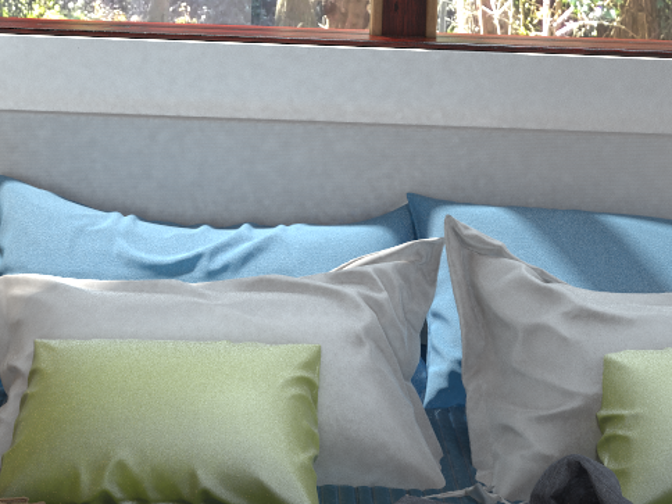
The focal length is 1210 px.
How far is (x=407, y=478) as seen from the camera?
2.03 metres

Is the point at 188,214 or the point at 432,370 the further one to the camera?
the point at 188,214

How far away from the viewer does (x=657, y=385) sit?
6.52 feet

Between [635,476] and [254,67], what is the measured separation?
1125 millimetres

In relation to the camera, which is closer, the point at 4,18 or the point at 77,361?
the point at 77,361

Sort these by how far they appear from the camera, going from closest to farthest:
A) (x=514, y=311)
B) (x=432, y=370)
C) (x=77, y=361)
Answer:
(x=77, y=361), (x=514, y=311), (x=432, y=370)

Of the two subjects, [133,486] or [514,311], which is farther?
[514,311]

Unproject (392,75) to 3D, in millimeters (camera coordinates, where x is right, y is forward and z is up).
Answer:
(121, 2580, 368)

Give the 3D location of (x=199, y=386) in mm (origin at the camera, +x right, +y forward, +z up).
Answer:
(-206, 1913, -194)

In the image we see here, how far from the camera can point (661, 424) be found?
6.37 feet

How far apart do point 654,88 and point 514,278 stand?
69cm

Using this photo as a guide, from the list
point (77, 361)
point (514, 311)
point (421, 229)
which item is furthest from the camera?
point (421, 229)

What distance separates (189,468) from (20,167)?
97cm

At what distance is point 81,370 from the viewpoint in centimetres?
194

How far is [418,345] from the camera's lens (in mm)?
2263

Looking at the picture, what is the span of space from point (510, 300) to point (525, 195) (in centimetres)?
51

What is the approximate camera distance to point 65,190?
2585 millimetres

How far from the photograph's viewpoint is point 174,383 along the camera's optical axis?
1.91 m

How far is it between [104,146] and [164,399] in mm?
826

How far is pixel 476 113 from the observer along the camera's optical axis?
261cm

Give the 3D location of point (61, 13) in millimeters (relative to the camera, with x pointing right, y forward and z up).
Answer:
(-614, 2658, 520)

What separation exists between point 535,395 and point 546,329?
11 centimetres

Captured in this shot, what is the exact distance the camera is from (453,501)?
2005 mm
